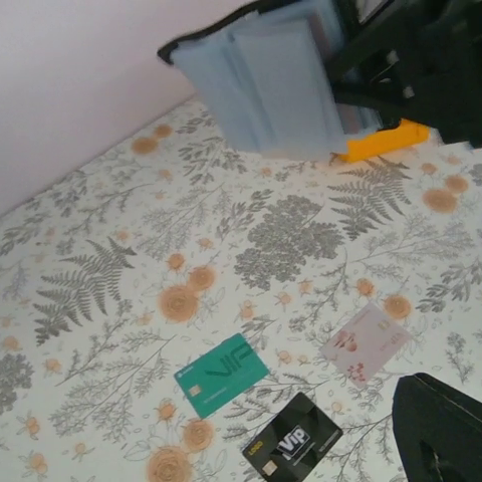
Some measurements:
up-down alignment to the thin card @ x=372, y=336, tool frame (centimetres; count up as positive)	-21.7
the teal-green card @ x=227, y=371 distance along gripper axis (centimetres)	28.0
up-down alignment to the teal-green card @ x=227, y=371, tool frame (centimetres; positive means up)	-24.2
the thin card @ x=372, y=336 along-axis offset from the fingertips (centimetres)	30.6
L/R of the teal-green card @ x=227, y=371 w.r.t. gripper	right
